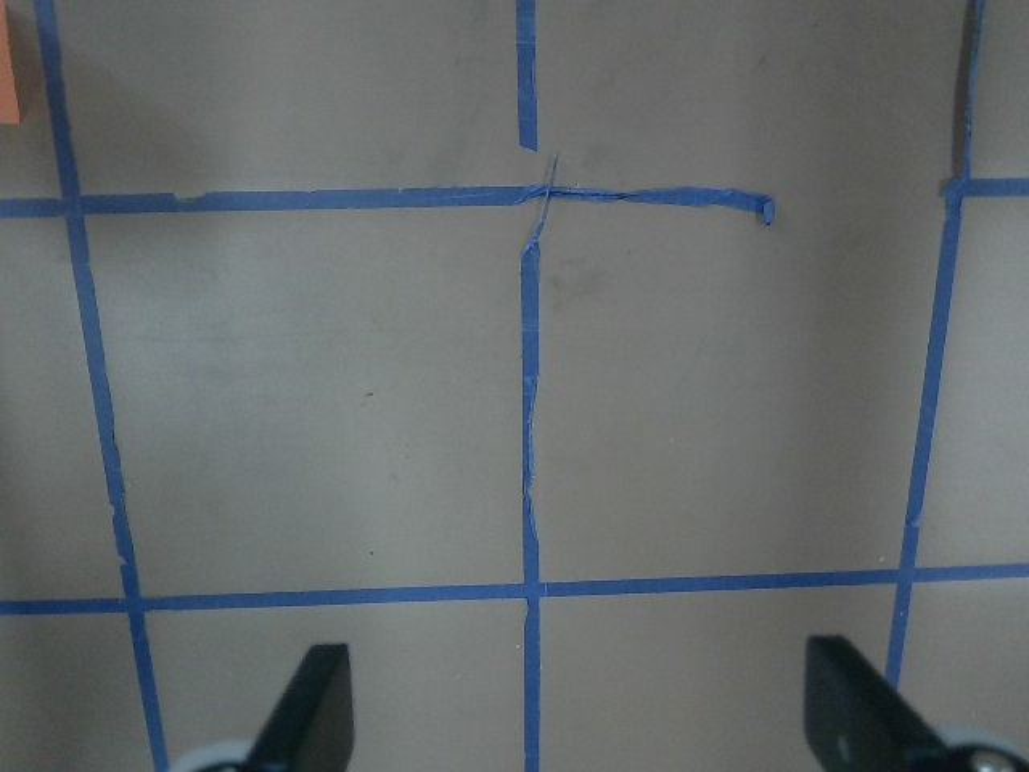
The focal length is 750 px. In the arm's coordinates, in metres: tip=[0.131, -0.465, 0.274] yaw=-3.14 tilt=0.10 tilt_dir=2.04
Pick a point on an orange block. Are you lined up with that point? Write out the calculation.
Orange block: pixel (8, 100)
Spot straight below the gripper: (521, 397)
Offset right in the picture ≈ -0.258 m
Offset up in the picture ≈ 0.165 m
Picture right, in the arm's axes = (cos(yaw), sin(yaw)) = (cos(-3.14), sin(-3.14)) = (-1.000, -0.002)
Picture up, in the arm's axes = (-sin(yaw), cos(yaw)) = (0.002, -1.000)
Move = offset right * picture right + offset up * picture up = -0.258 * (-1.000, -0.002) + 0.165 * (0.002, -1.000) = (0.258, -0.164) m
Target = tip + move = (0.131, -0.465) + (0.258, -0.164) = (0.389, -0.629) m
Length of the move = sqrt(0.258^2 + (-0.164)^2) = 0.306 m
Lined up (within 0.02 m)? 0.306 >= 0.02, so no
